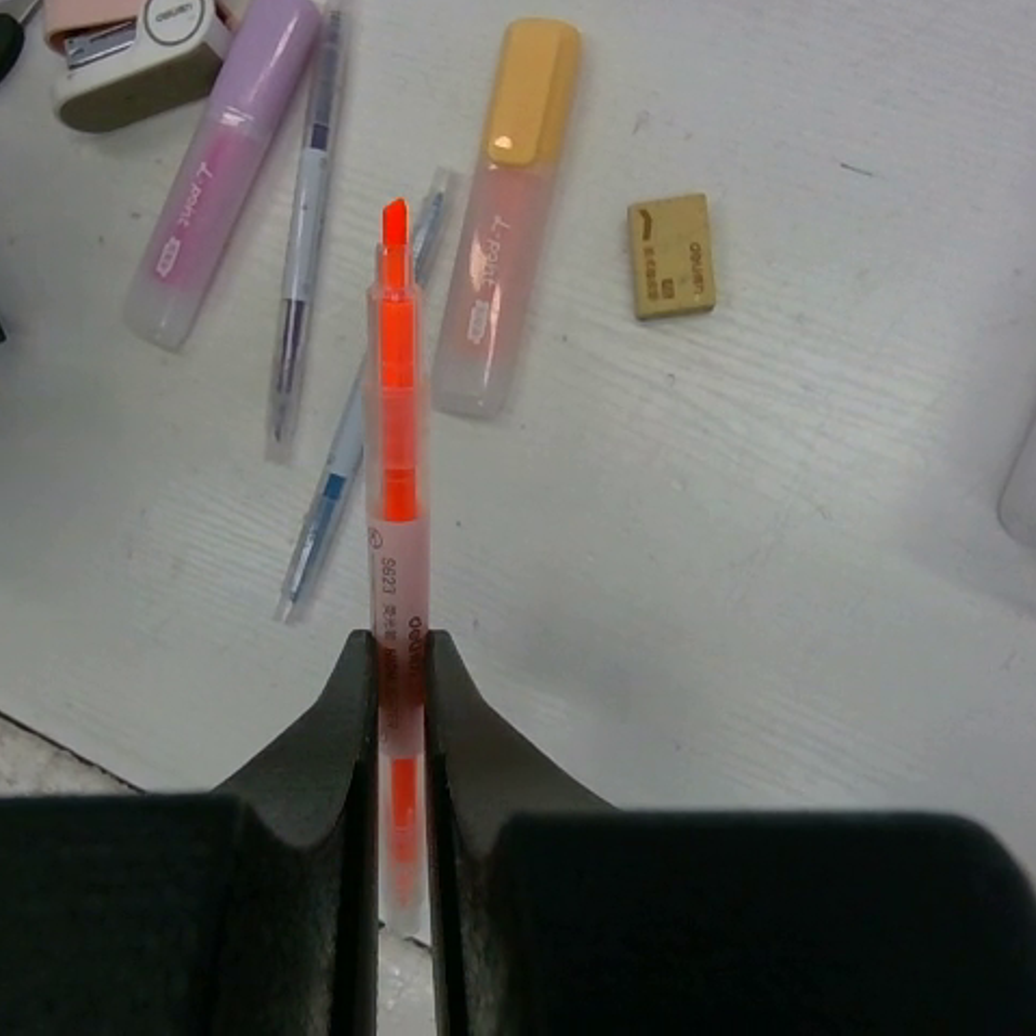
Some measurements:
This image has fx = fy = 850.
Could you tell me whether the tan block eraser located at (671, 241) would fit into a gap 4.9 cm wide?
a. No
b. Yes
b
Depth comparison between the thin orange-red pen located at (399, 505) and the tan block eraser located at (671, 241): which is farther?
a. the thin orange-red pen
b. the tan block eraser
b
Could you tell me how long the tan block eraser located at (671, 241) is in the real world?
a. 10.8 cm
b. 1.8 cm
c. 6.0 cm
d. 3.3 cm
d
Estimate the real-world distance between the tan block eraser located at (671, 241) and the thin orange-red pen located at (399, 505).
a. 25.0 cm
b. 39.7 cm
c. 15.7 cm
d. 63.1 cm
c
